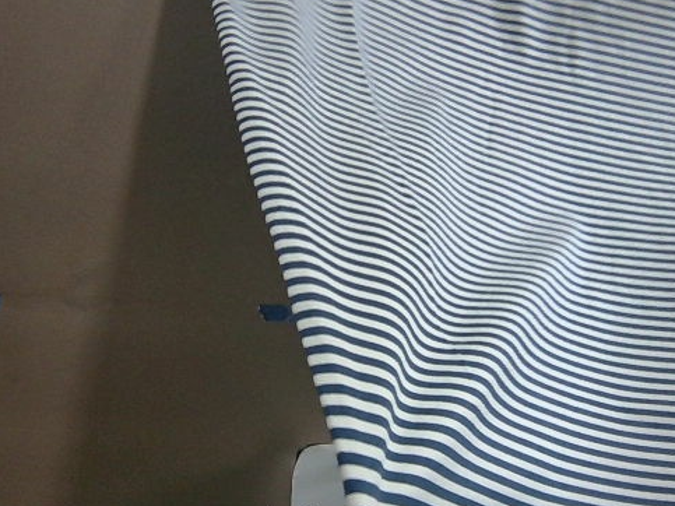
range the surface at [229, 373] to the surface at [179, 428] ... 4.2 centimetres
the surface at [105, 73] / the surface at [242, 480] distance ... 24.5 centimetres
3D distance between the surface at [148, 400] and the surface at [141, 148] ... 14.3 centimetres
